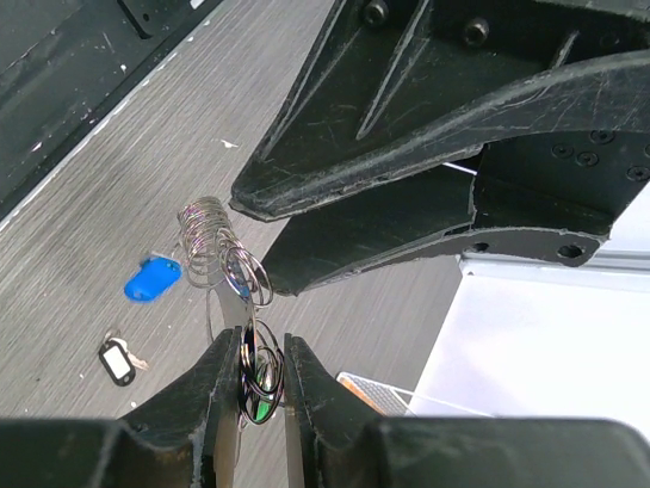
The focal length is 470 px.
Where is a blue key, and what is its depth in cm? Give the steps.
Position in the image: (158, 275)
Edges: (131, 299), (171, 259)
Span in the image = sqrt((171 - 131)^2 + (299 - 259)^2) = 57 px
Real span ≈ 5.2 cm
Distance = focal length * real span / span in the image = 470 * 5.2 / 57 = 42.9 cm
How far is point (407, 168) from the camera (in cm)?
12.6
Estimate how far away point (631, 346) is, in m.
0.746
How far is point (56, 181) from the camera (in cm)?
36.7
